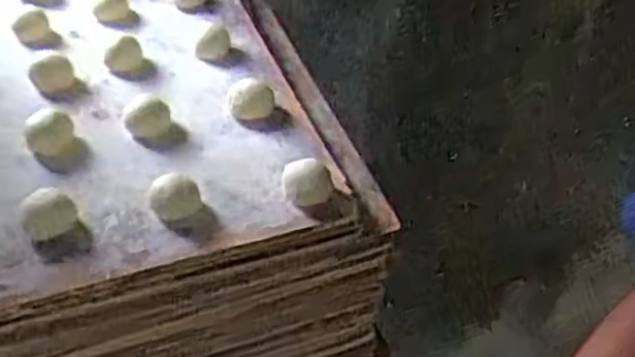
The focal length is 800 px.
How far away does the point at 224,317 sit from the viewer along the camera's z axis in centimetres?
53.3

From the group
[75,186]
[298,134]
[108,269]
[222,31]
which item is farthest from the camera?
[222,31]

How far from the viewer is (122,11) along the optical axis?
27.47 inches

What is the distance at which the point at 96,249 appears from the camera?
1.617 ft

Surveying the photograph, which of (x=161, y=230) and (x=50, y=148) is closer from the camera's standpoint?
(x=161, y=230)

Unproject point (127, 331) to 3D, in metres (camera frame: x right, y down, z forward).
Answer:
(-0.121, 0.097, 0.507)

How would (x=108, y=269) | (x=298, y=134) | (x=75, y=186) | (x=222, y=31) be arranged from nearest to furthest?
(x=108, y=269)
(x=75, y=186)
(x=298, y=134)
(x=222, y=31)

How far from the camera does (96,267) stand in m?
0.482

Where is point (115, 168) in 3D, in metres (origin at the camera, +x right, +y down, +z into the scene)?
(-0.139, -0.007, 0.547)

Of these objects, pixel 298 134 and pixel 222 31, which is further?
pixel 222 31

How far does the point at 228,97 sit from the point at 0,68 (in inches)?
7.80

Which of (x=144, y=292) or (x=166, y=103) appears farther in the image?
(x=166, y=103)

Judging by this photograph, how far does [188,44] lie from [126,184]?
18.0cm

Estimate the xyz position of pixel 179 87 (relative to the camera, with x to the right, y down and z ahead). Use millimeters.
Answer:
(-108, -71, 622)

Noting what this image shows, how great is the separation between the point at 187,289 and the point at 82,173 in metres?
0.112

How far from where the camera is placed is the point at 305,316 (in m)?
0.565

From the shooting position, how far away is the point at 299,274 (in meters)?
0.536

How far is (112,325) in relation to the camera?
0.499 metres

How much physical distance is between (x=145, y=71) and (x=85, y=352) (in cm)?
24.7

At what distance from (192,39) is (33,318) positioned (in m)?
0.292

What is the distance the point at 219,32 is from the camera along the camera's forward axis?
665 mm

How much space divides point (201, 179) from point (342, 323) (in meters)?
0.152

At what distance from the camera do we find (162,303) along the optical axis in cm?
50.2
